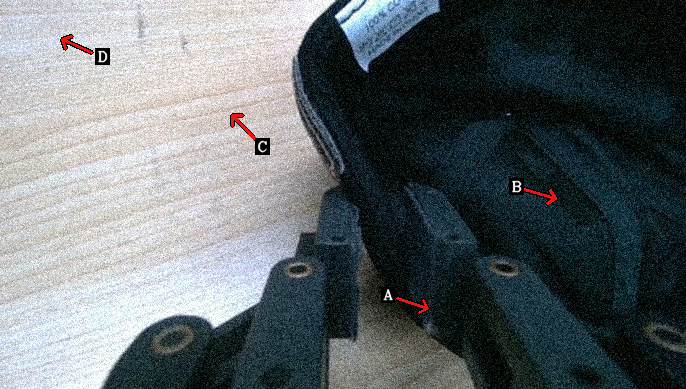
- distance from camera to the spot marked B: 4.4 inches
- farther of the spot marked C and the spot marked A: The spot marked C
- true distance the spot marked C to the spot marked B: 5.4 inches
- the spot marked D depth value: 6.9 inches
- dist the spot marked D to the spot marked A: 8.5 inches
